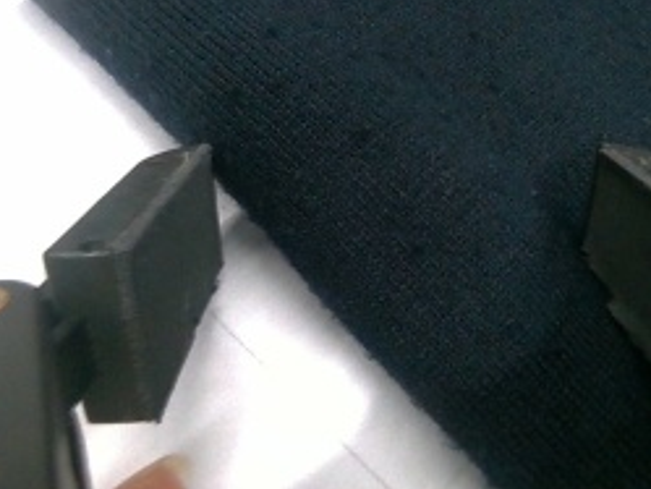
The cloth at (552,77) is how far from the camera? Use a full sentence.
The camera sees the cloth at (552,77) at a depth of 12.0cm.
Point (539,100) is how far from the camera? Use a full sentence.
The camera sees point (539,100) at a depth of 11.7cm.
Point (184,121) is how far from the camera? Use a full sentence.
The camera sees point (184,121) at a depth of 11.5cm.
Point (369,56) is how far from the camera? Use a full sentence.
The camera sees point (369,56) at a depth of 11.4cm.
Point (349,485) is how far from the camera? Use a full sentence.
The camera sees point (349,485) at a depth of 12.5cm.
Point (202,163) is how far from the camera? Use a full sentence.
The camera sees point (202,163) at a depth of 9.8cm.
